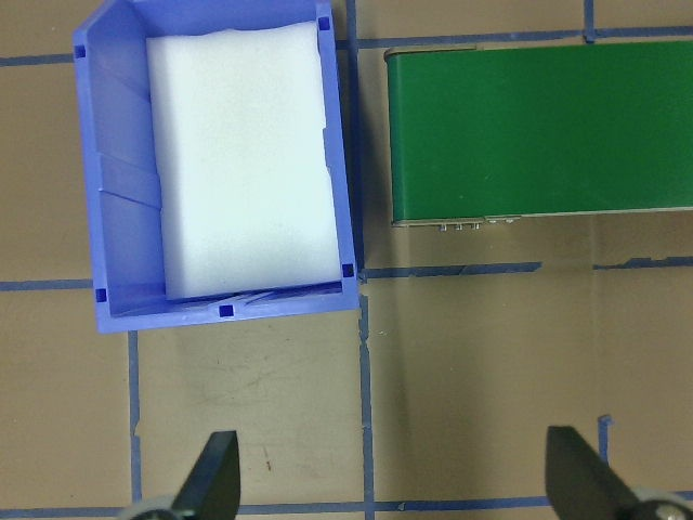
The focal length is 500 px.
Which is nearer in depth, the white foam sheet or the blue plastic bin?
the blue plastic bin

